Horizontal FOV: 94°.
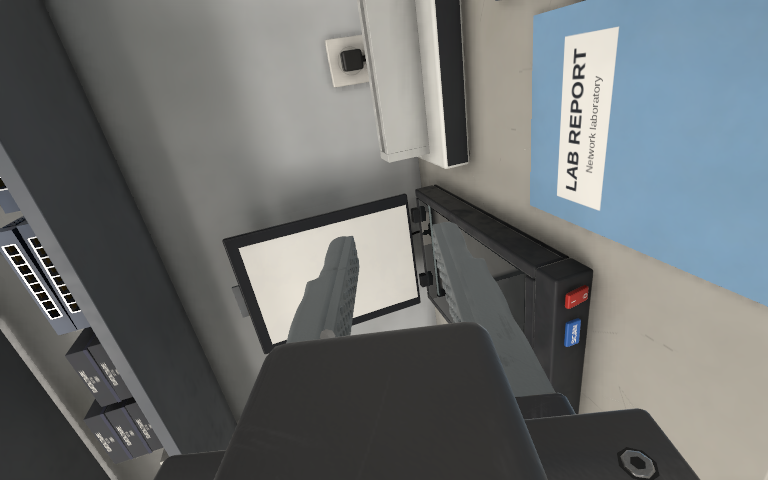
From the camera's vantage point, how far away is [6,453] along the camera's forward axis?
66.7 cm

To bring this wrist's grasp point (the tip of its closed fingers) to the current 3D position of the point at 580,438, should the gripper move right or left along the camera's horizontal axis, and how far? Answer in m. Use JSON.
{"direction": "right", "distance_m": 0.024}

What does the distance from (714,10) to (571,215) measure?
0.206 m

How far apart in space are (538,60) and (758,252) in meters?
0.262

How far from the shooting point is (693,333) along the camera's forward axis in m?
0.303

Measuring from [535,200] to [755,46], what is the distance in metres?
0.247

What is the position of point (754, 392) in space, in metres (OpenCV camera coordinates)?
(0.275, 0.113, 0.269)

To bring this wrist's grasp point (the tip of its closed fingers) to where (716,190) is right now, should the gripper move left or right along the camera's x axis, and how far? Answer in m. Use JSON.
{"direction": "right", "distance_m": 0.230}

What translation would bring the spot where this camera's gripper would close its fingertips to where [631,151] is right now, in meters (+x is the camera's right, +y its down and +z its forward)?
(0.207, -0.079, 0.142)

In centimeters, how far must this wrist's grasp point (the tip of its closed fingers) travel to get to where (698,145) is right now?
24.8

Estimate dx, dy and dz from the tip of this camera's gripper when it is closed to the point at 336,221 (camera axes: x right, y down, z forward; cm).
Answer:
(-9.7, -3.9, 53.2)

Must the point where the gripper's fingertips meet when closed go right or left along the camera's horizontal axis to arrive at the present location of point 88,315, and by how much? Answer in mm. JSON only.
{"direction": "left", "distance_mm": 408}

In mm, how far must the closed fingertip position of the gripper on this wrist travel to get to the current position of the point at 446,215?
464

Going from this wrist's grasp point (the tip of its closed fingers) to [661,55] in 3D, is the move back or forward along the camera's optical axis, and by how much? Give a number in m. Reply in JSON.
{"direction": "forward", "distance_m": 0.099}

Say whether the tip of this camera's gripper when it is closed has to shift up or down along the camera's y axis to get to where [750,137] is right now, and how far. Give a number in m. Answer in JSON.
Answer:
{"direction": "up", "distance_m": 0.068}

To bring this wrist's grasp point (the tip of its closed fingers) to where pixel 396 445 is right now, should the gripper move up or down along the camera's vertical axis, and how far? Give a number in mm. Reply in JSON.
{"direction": "down", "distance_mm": 17}

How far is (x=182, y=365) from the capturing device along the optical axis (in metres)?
0.710

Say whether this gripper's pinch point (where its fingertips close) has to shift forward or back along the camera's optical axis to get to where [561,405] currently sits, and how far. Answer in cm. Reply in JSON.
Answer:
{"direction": "back", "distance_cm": 9.9}

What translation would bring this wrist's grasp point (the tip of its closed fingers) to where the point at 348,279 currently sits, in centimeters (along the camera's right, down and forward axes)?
(-1.9, 1.2, -3.2)

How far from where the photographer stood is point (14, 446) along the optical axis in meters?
0.686
